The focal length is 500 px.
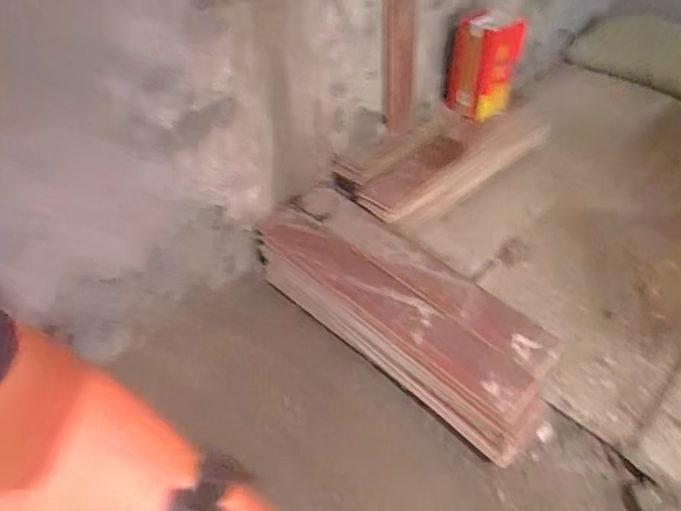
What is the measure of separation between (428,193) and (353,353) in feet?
1.65

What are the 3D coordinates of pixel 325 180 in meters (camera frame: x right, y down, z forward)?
(-0.041, -0.215, 1.452)

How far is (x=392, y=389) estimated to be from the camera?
120.4 centimetres

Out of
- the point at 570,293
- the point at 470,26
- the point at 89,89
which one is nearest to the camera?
the point at 89,89

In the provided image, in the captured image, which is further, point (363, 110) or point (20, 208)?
point (363, 110)

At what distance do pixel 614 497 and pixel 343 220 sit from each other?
89.2 cm

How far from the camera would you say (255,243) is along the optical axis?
137.9cm

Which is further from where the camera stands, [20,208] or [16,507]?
[20,208]

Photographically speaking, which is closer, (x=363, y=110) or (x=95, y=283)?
(x=95, y=283)

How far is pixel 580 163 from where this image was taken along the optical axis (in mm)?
1496

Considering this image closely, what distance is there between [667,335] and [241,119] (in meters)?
1.17

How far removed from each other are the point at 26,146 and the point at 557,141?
53.73 inches

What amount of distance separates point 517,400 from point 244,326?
736 millimetres

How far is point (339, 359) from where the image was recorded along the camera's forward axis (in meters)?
1.30

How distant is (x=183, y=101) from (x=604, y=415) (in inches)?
44.04

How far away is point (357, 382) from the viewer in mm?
1245

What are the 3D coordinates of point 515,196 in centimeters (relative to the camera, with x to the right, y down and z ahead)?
(54.4, -18.5, 155.5)

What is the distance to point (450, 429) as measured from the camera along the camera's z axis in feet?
3.59

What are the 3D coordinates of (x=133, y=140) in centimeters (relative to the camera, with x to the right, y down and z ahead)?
(-44.1, -24.6, 109.1)

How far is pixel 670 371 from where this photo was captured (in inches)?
44.99

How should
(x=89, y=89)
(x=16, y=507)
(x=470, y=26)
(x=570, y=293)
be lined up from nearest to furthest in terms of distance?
(x=16, y=507) < (x=89, y=89) < (x=570, y=293) < (x=470, y=26)

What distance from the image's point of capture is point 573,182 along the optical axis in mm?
1503

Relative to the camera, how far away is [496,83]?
1491 mm
